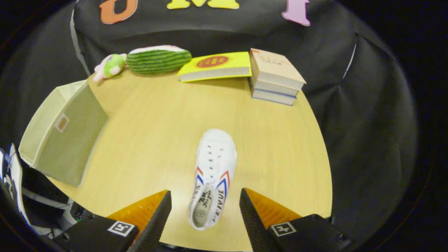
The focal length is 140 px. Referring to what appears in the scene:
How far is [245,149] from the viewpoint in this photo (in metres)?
0.360

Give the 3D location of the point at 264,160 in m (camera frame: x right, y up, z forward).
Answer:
(0.107, -0.099, 0.345)

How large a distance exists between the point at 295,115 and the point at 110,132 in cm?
62.2

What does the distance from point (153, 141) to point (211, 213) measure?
0.243 meters

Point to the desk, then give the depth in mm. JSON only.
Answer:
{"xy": [148, 125], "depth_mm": 366}

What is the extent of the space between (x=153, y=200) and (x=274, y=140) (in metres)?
0.362

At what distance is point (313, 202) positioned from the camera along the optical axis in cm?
27.2

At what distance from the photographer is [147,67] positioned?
19.11 inches

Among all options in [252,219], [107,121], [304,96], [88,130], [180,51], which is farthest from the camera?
[304,96]

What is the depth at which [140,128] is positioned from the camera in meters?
0.353

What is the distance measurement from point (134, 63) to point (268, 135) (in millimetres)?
611

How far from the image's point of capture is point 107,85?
487 mm

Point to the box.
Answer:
[64, 133]

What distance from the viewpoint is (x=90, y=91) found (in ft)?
0.779

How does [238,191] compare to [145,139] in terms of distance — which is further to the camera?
[145,139]

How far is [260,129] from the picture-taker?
41.8cm

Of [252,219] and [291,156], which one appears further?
[291,156]

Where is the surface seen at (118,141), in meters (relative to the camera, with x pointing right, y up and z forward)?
(-0.281, -0.042, 0.310)

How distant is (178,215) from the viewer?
21.9cm
